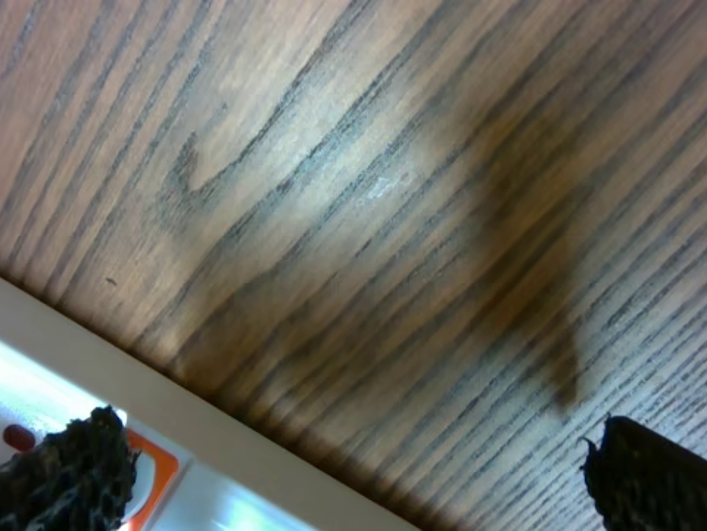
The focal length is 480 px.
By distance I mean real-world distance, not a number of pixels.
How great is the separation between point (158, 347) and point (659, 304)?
0.371 ft

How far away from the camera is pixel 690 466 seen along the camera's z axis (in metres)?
0.069

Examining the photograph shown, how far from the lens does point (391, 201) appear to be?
0.325ft

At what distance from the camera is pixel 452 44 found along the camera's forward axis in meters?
0.089

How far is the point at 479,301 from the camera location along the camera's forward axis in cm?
10.2

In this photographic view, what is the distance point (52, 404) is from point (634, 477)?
0.373ft

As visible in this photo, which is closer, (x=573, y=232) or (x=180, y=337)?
(x=573, y=232)

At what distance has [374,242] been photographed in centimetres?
10.2

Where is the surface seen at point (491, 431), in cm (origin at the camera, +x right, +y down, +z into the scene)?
(3.2, 3.9, 11.0)

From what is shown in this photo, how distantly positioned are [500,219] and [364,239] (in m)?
0.028

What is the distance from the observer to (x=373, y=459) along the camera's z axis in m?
0.117

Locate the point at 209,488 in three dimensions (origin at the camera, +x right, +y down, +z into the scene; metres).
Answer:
(-0.030, 0.047, 0.102)

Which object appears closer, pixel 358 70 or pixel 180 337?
pixel 358 70

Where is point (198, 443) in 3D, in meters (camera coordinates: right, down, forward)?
(-0.034, 0.039, 0.105)

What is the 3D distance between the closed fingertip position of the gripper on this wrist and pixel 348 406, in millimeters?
19

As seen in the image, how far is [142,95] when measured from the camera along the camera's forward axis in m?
0.101

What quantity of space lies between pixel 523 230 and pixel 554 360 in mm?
30

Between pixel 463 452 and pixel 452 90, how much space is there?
0.266 ft

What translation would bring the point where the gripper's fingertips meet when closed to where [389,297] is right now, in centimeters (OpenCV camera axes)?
(0.5, -2.7, 1.0)

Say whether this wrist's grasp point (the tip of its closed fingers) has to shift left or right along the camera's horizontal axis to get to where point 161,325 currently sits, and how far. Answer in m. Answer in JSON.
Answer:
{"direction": "left", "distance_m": 0.049}

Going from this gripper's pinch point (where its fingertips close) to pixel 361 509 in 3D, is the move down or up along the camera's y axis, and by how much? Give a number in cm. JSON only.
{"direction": "down", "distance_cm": 2.3}

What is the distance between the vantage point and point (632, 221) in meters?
0.093

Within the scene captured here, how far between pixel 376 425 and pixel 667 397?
0.214ft

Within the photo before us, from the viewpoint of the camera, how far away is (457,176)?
96 millimetres

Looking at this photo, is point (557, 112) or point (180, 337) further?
point (180, 337)
